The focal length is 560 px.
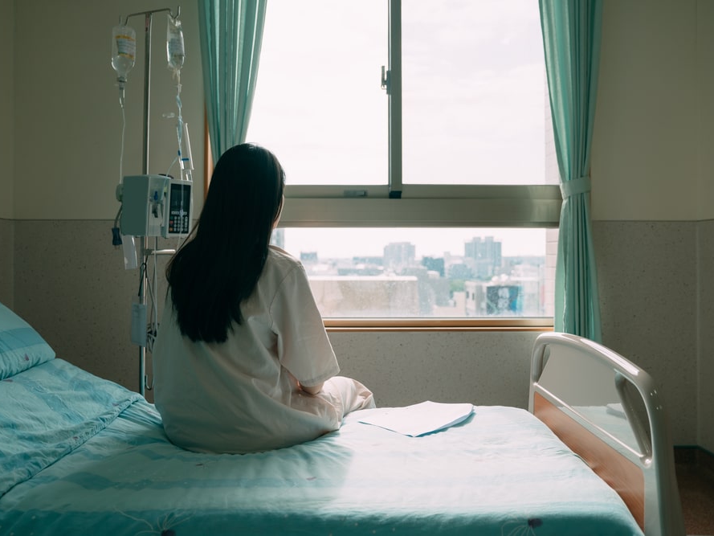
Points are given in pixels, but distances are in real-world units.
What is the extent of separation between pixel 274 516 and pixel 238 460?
283mm

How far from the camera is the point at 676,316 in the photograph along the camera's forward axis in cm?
266

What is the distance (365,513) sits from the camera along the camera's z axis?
3.72 ft

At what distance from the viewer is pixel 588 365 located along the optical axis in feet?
4.95

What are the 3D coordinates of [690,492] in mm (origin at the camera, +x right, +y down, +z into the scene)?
(1419, 954, 2386)

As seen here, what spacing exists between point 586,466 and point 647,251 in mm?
1644

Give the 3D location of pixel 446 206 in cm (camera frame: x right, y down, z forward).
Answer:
(43, -30, 270)

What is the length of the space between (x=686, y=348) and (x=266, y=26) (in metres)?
2.52

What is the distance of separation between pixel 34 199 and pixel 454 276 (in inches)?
80.9

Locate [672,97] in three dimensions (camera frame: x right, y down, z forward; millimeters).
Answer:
(1503, -811, 2668)

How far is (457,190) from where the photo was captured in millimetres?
2716

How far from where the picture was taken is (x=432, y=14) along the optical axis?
8.86 ft

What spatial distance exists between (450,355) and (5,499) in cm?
192

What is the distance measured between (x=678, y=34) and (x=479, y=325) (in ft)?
5.49

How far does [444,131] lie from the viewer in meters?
2.73

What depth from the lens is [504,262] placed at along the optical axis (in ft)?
9.09

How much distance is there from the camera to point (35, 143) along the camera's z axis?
8.66 ft

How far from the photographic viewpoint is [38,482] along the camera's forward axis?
121 centimetres
